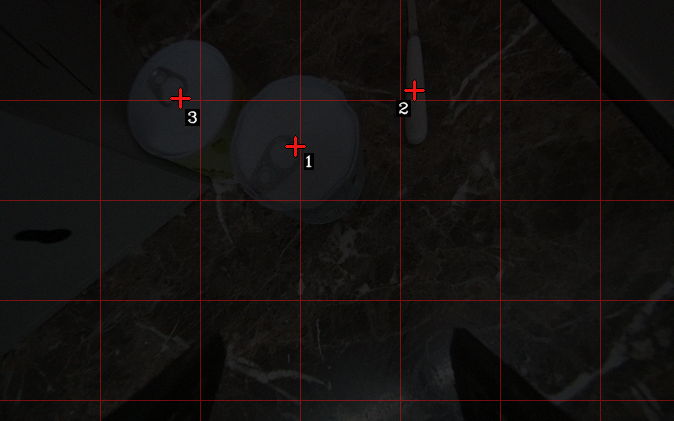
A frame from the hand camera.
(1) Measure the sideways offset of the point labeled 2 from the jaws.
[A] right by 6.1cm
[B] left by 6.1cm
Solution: A
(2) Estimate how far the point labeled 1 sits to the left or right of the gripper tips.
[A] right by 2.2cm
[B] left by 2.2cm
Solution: B
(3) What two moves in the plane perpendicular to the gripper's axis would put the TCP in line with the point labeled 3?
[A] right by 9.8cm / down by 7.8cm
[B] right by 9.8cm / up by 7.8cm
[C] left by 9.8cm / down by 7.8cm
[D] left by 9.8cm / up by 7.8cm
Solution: D
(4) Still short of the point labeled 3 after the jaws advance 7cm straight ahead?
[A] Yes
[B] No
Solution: A
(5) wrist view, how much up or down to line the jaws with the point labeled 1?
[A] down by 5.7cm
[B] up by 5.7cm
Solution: B
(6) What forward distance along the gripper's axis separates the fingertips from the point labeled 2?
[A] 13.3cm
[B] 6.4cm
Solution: A
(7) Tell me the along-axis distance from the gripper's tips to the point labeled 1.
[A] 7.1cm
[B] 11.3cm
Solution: A
